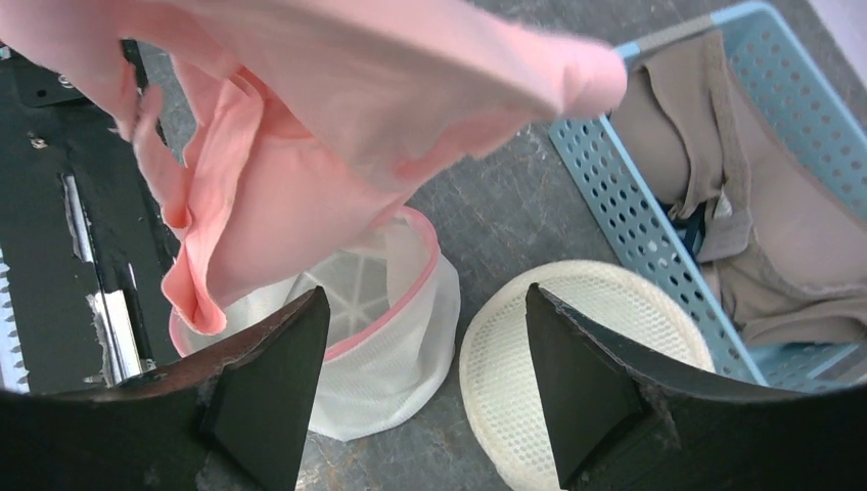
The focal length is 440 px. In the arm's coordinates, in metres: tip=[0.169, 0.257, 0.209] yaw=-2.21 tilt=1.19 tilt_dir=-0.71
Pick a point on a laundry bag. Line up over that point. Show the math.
Laundry bag: at (396, 338)
Spot straight below the gripper: (395, 333)
Gap right in the image: about 0.001 m
Gap up in the image: about -0.002 m
Image right, in the arm's axes = (cos(yaw), sin(yaw)) = (cos(-2.21), sin(-2.21)) = (-0.597, -0.803)
Image up, in the arm's axes = (-sin(yaw), cos(yaw)) = (0.803, -0.597)
Move = gap right * image right + gap up * image up = 0.001 * (-0.597, -0.803) + (-0.002) * (0.803, -0.597) = (-0.002, 0.000) m
New position = tip + move = (0.169, 0.257) + (-0.002, 0.000) = (0.167, 0.257) m
Distance to move = sqrt((-0.002)^2 + 0.000^2) = 0.002 m
Already lined up (within 0.02 m)? 0.002 < 0.02, so yes
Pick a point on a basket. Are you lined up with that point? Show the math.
Basket: at (792, 94)
Spot straight below the gripper: (395, 333)
Gap right in the image: about 0.343 m
Gap up in the image: about 0.209 m
Image right, in the arm's axes = (cos(yaw), sin(yaw)) = (cos(-2.21), sin(-2.21)) = (-0.597, -0.803)
Image up, in the arm's axes = (-sin(yaw), cos(yaw)) = (0.803, -0.597)
Move = gap right * image right + gap up * image up = 0.343 * (-0.597, -0.803) + 0.209 * (0.803, -0.597) = (-0.037, -0.400) m
New position = tip + move = (0.169, 0.257) + (-0.037, -0.400) = (0.132, -0.143) m
Distance to move = sqrt((-0.037)^2 + (-0.400)^2) = 0.402 m
Lined up (within 0.02 m)? 0.402 >= 0.02, so no
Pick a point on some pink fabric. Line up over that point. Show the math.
Pink fabric: at (269, 204)
Spot straight below the gripper: (395, 333)
Gap right in the image: about -0.051 m
Gap up in the image: about 0.027 m
Image right, in the arm's axes = (cos(yaw), sin(yaw)) = (cos(-2.21), sin(-2.21)) = (-0.597, -0.803)
Image up, in the arm's axes = (-sin(yaw), cos(yaw)) = (0.803, -0.597)
Move = gap right * image right + gap up * image up = -0.051 * (-0.597, -0.803) + 0.027 * (0.803, -0.597) = (0.052, 0.025) m
New position = tip + move = (0.169, 0.257) + (0.052, 0.025) = (0.221, 0.282) m
Distance to move = sqrt(0.052^2 + 0.025^2) = 0.058 m
Already lined up (within 0.02 m)? 0.058 >= 0.02, so no
